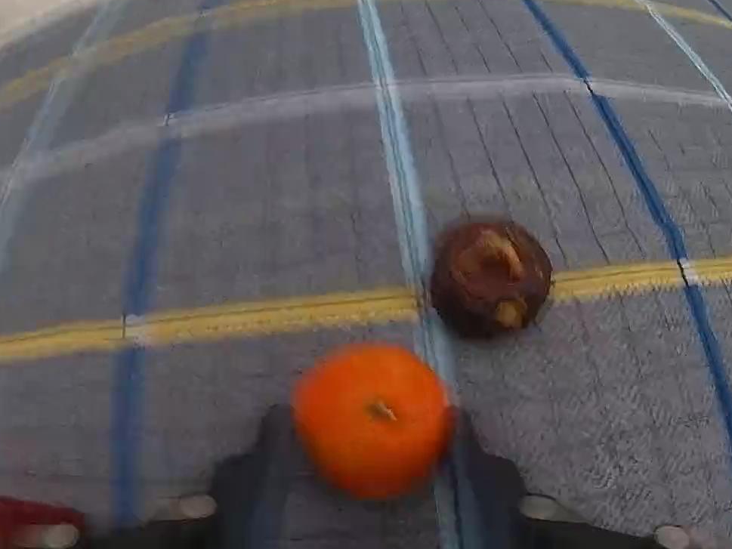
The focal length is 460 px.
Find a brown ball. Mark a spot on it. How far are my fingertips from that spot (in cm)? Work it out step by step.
Where the fingertips would meet: at (363, 419), depth ≈ 13.1 cm
Brown ball: at (490, 283), depth ≈ 12.7 cm
Forward = object depth − fingertip depth = 12.7 − 13.1 = -0.4 cm
Right of the fingertips ≈ 3.6 cm
Down from the fingertips ≈ -3.9 cm
Distance = √(forward² + right² + down²) = √((-0.4)² + 3.6² + (-3.9)²) = 5.3 cm
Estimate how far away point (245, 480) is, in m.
0.088
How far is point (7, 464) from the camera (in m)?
0.132
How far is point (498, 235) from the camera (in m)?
0.131
